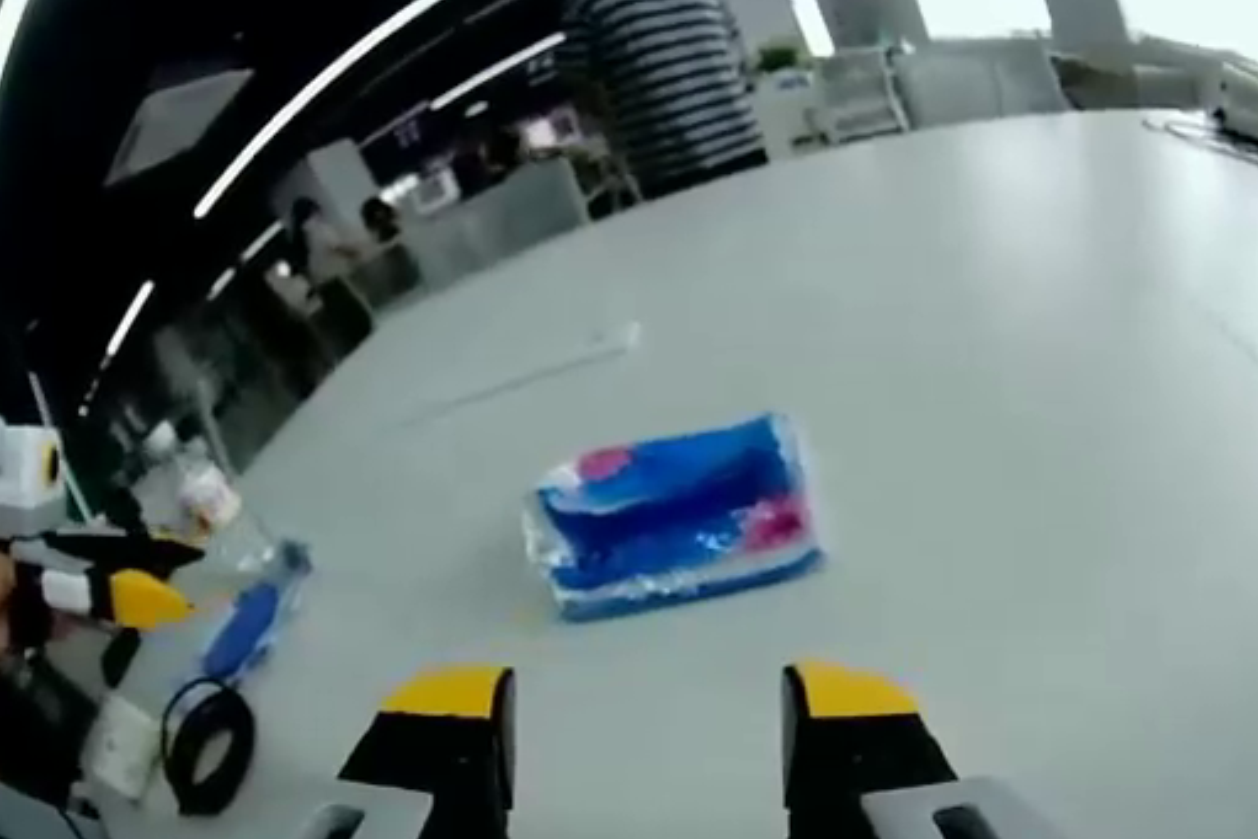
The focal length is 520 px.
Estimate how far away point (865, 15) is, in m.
3.27
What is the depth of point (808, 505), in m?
0.23
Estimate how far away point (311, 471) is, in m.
0.56
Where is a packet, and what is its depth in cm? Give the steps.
Location: (678, 515)
Endpoints: (525, 549), (809, 490)
Apparent size = √((809 − 525)² + (549 − 490)²) = 290 px
True size ≈ 14.2 cm
Distance = focal length × true size ÷ apparent size = 520 × 14.2 ÷ 290 = 25.5 cm
